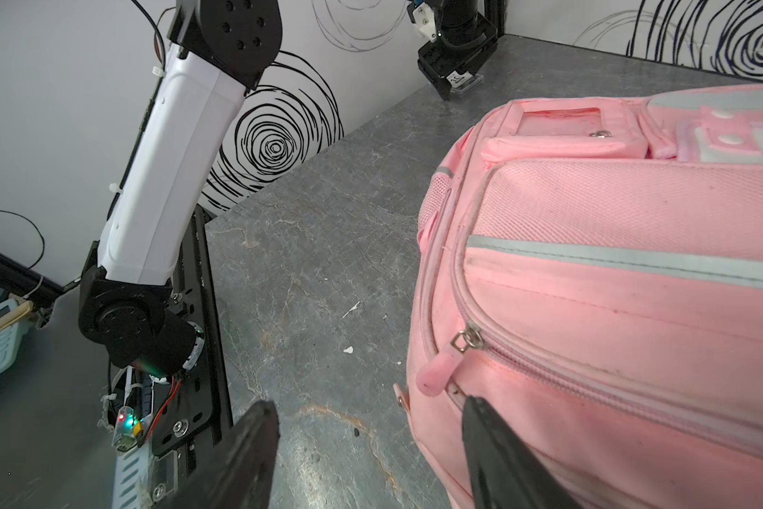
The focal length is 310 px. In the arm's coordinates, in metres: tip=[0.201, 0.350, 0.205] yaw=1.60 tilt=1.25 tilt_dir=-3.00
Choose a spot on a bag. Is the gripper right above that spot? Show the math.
Bag: pixel (617, 289)
Where the gripper would land: (447, 492)
Gap right in the picture: about 0.103 m
Gap up in the picture: about 0.048 m
Picture right, in the arm's axes = (cos(yaw), sin(yaw)) = (cos(1.60), sin(1.60)) = (-0.029, 1.000)
Picture up, in the arm's axes = (-sin(yaw), cos(yaw)) = (-1.000, -0.029)
Move = gap right * picture right + gap up * picture up = 0.103 * (-0.029, 1.000) + 0.048 * (-1.000, -0.029) = (-0.051, 0.102) m
New position = tip + move = (0.201, 0.350) + (-0.051, 0.102) = (0.150, 0.452) m
Distance to move = sqrt((-0.051)^2 + 0.102^2) = 0.114 m
Lined up (within 0.02 m)? 0.114 >= 0.02, so no
